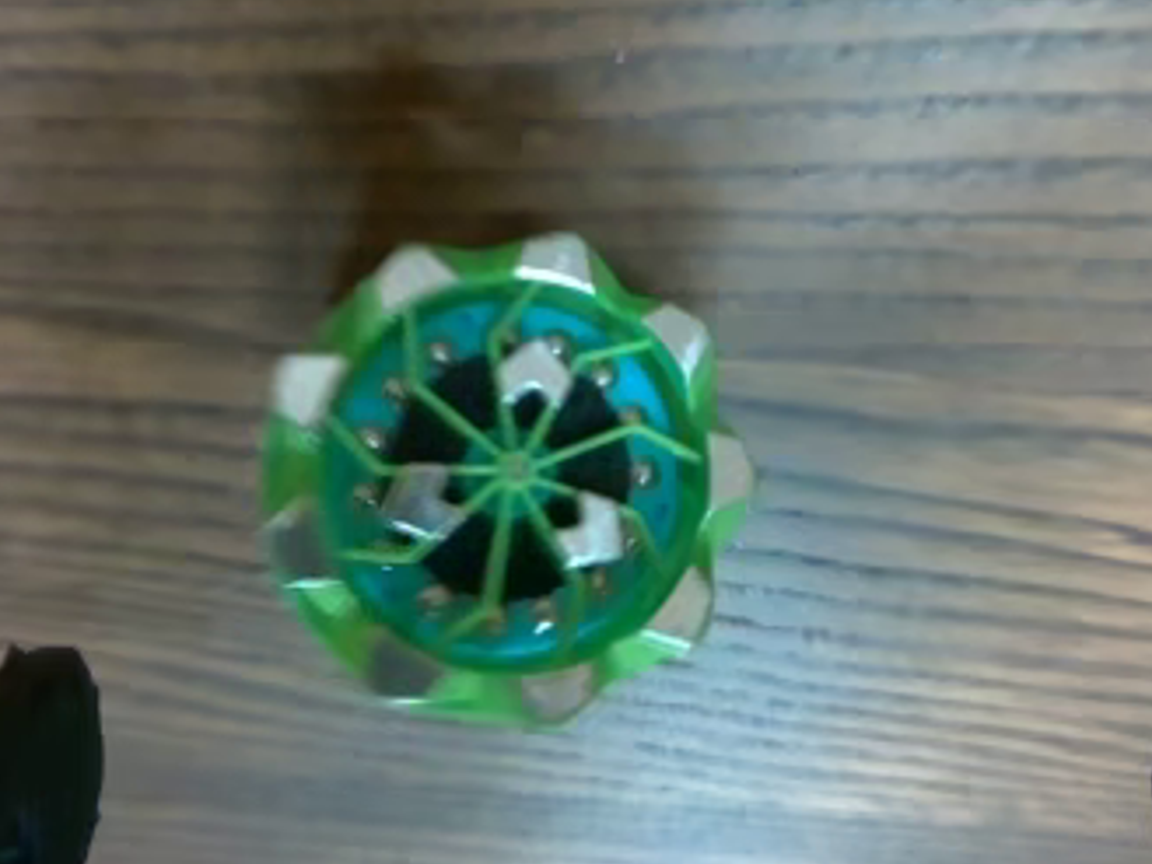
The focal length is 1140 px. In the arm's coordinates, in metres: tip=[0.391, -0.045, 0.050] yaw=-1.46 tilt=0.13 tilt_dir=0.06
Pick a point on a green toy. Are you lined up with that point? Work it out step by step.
Green toy: pixel (505, 470)
Going straight down, the gripper lands at: (628, 558)
Gap right in the picture ≈ -0.013 m
Gap up in the picture ≈ 0.009 m
Picture right, in the arm's axes = (cos(yaw), sin(yaw)) = (cos(-1.46), sin(-1.46)) = (0.111, -0.994)
Picture up, in the arm's axes = (-sin(yaw), cos(yaw)) = (0.994, 0.111)
Move = gap right × picture right + gap up × picture up = -0.013 × (0.111, -0.994) + 0.009 × (0.994, 0.111) = (0.008, 0.014) m
Goal = tip + move = (0.391, -0.045) + (0.008, 0.014) = (0.399, -0.031) m
Length of the move = √(0.008² + 0.014²) = 0.016 m
Lined up (within 0.02 m)? 0.016 < 0.02, so yes
